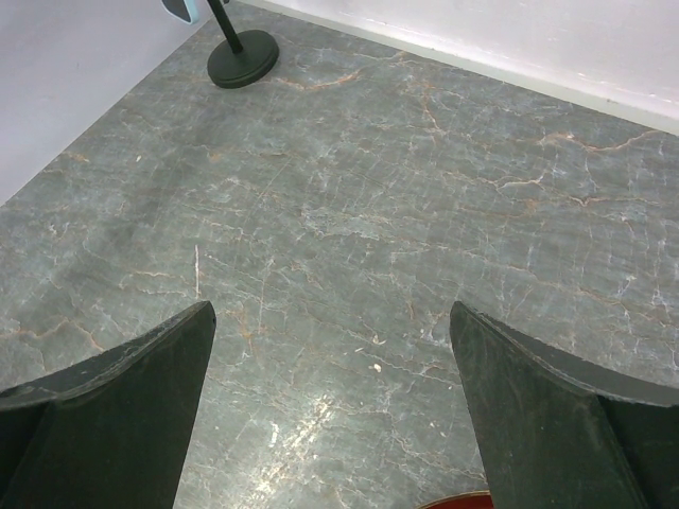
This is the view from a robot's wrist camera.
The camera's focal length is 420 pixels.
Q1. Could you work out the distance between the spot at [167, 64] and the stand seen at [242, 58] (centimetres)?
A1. Approximately 16.6 centimetres.

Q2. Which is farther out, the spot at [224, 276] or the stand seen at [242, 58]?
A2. The stand seen at [242, 58].

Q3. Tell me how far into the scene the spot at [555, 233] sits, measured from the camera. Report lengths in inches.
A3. Approximately 14.9 inches.

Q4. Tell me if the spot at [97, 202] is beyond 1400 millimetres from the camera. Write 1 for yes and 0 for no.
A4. 0

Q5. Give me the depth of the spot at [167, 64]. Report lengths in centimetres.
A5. Approximately 68.3 centimetres.

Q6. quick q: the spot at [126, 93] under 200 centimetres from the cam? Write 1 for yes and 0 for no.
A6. 1

